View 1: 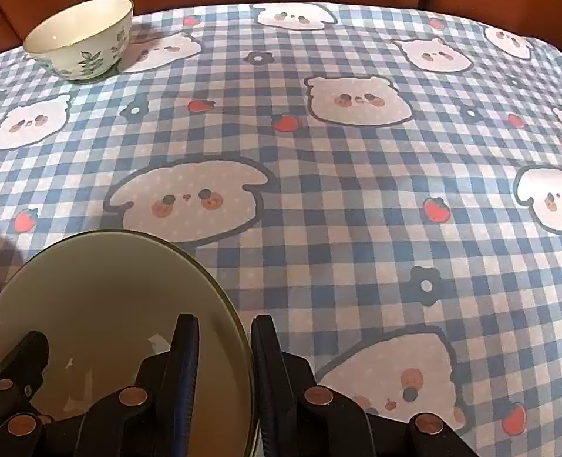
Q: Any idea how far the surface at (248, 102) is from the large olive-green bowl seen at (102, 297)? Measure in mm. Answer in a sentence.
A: Measured in 3D, the distance from the surface at (248, 102) to the large olive-green bowl seen at (102, 297) is 243 millimeters.
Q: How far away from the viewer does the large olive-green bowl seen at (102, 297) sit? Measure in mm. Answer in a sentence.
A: The large olive-green bowl seen at (102, 297) has a depth from the camera of 122 millimeters.
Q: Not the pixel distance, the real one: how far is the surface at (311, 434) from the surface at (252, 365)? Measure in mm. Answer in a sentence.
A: The 3D distance between the surface at (311, 434) and the surface at (252, 365) comes to 31 millimeters.
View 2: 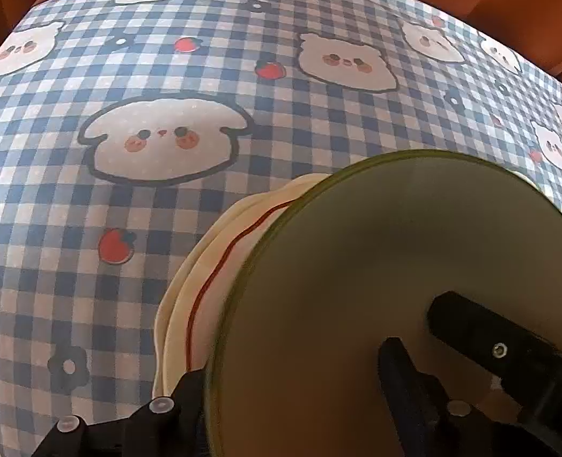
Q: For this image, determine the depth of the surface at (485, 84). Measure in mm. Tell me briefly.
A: The camera depth at the surface at (485, 84) is 346 millimeters.
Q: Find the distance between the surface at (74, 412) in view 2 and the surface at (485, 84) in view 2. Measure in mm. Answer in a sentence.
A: Going straight from the surface at (74, 412) in view 2 to the surface at (485, 84) in view 2 covers 528 millimeters.
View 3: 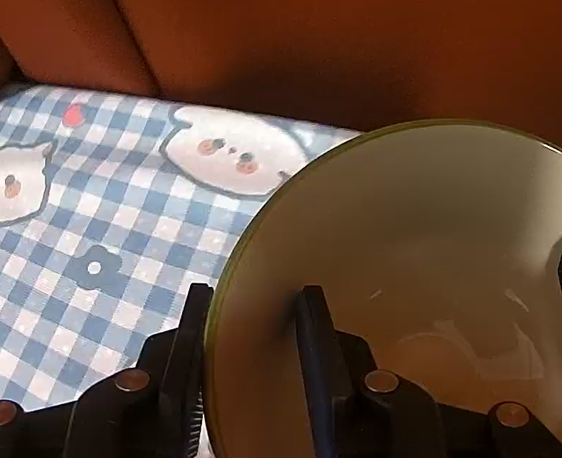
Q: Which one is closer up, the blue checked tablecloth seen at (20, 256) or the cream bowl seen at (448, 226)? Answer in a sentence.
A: When the blue checked tablecloth seen at (20, 256) and the cream bowl seen at (448, 226) are compared by distance to the camera, the closer is the cream bowl.
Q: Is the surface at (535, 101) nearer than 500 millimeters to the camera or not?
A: yep
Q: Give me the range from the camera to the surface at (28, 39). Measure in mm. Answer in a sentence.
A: The estimated depth of the surface at (28, 39) from the camera is 263 millimeters.
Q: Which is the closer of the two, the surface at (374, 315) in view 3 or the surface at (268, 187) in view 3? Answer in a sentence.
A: Between the surface at (374, 315) in view 3 and the surface at (268, 187) in view 3, the lens is nearest to the surface at (374, 315) in view 3.
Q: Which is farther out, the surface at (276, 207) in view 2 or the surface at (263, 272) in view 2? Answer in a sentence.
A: Of the surface at (276, 207) in view 2 and the surface at (263, 272) in view 2, the one farther from the camera is the surface at (276, 207) in view 2.
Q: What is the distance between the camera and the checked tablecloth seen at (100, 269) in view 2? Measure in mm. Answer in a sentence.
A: The z-distance from the camera to the checked tablecloth seen at (100, 269) in view 2 is 173 millimeters.
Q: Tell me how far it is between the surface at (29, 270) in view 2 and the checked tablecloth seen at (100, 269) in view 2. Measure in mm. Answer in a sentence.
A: The direct distance between the surface at (29, 270) in view 2 and the checked tablecloth seen at (100, 269) in view 2 works out to 52 millimeters.
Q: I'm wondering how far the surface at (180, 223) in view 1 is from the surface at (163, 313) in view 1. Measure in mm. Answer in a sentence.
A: The straight-line distance between the surface at (163, 313) in view 1 and the surface at (180, 223) in view 1 is 132 millimeters.
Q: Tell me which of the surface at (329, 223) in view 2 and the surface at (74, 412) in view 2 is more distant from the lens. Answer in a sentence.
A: Between the surface at (74, 412) in view 2 and the surface at (329, 223) in view 2, the one that lies farther from the camera is the surface at (74, 412) in view 2.
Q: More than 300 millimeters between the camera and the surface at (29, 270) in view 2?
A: nope
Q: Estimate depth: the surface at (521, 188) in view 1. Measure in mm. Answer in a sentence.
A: In camera coordinates, the surface at (521, 188) in view 1 has a depth of 279 millimeters.
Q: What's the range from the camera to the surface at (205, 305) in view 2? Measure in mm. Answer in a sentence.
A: The surface at (205, 305) in view 2 sits 138 millimeters from the camera.
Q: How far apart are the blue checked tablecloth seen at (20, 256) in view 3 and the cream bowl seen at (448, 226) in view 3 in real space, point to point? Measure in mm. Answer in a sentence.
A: The blue checked tablecloth seen at (20, 256) in view 3 and the cream bowl seen at (448, 226) in view 3 are 248 millimeters apart.
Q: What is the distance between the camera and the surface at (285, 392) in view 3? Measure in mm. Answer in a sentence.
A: The distance between the lens and the surface at (285, 392) in view 3 is 120 millimeters.
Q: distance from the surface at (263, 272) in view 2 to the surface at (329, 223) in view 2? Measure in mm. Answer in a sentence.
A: Between the surface at (263, 272) in view 2 and the surface at (329, 223) in view 2, the distance is 24 millimeters.
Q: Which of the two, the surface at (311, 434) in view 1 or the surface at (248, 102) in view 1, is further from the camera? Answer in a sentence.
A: Looking at the surface at (311, 434) in view 1 and the surface at (248, 102) in view 1, the one further back is the surface at (248, 102) in view 1.
